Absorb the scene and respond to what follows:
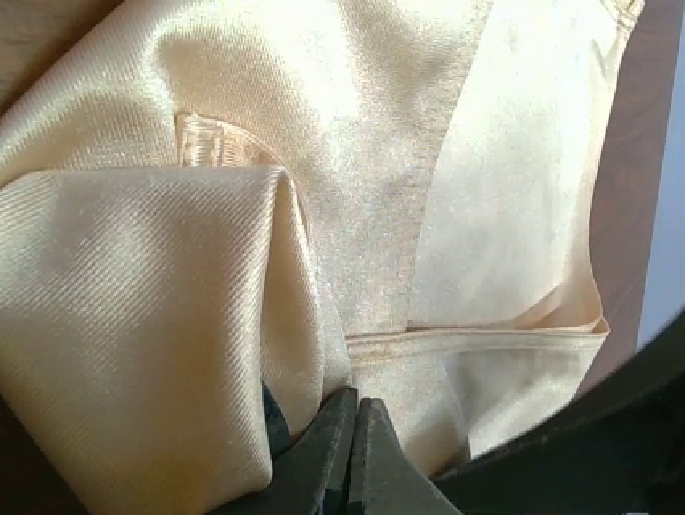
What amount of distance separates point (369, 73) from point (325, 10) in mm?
20

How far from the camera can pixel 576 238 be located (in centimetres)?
28.5

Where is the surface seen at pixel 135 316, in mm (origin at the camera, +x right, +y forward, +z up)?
(-28, 87, -8)

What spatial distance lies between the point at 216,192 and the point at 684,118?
58.9 cm

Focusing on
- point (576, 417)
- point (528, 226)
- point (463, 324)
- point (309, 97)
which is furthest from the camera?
point (528, 226)

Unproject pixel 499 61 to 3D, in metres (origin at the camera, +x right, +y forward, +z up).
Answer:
(0.050, 0.202, 0.062)

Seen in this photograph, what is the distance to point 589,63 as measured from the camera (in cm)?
27.2

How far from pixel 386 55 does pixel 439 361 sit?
92 millimetres

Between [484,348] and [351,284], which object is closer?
[351,284]

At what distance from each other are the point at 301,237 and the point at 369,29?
5.5 centimetres

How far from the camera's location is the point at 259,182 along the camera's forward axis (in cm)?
9.9

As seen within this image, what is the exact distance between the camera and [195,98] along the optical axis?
0.11m

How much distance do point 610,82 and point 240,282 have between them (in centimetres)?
27.0

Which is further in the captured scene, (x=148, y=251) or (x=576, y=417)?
(x=576, y=417)

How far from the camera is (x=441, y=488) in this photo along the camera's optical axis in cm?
19.0

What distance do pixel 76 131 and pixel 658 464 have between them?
7.18 inches

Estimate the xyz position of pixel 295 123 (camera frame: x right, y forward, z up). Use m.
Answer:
(-0.009, 0.126, 0.026)

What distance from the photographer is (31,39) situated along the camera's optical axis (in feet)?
0.28

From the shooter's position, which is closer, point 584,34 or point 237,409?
point 237,409

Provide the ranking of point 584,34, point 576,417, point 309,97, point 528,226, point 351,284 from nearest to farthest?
1. point 309,97
2. point 351,284
3. point 576,417
4. point 528,226
5. point 584,34

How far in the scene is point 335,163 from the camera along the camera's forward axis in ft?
0.45

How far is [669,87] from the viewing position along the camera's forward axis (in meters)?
0.48

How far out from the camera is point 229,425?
0.09 metres
